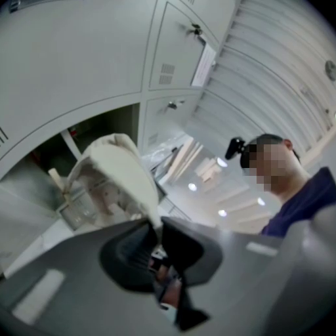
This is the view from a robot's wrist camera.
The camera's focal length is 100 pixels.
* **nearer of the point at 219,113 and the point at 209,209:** The point at 219,113.
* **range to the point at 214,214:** 585 centimeters.
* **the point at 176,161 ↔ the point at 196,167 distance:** 112 centimeters.
